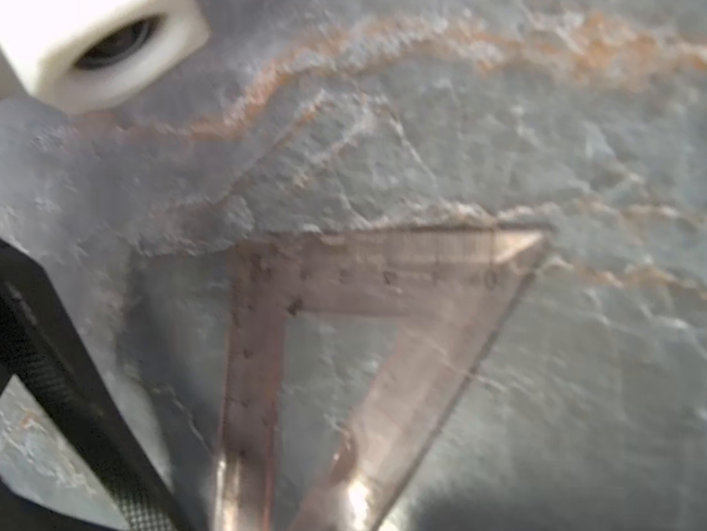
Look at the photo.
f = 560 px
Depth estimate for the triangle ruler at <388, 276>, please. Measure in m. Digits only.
0.111
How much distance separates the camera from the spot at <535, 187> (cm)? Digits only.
9.9
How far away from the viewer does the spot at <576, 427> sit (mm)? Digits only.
92
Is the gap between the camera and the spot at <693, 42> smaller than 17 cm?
Yes
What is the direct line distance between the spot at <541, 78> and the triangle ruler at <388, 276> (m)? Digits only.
0.043
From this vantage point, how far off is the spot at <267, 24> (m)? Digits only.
0.133
